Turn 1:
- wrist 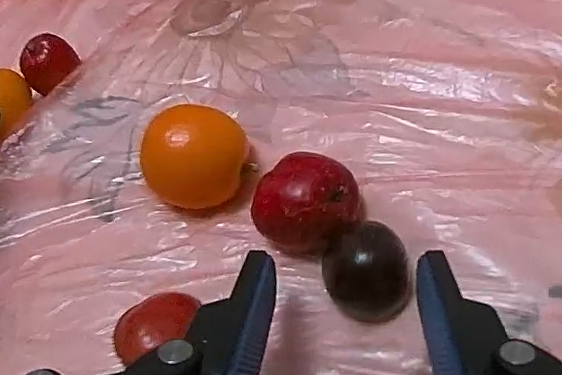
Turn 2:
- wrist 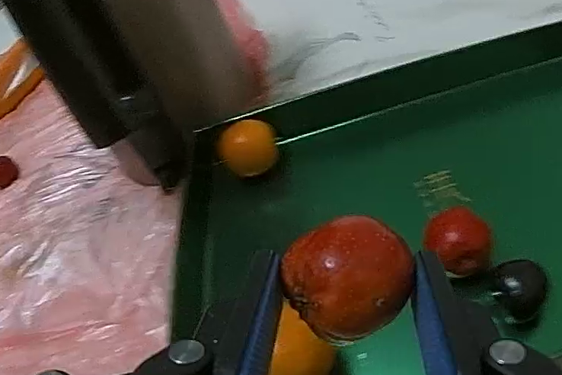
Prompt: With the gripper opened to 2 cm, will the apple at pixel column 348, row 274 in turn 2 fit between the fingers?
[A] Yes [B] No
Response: [B]

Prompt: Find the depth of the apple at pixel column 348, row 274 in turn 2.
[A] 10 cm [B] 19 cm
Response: [A]

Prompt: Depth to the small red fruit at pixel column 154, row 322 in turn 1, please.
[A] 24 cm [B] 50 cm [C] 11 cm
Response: [C]

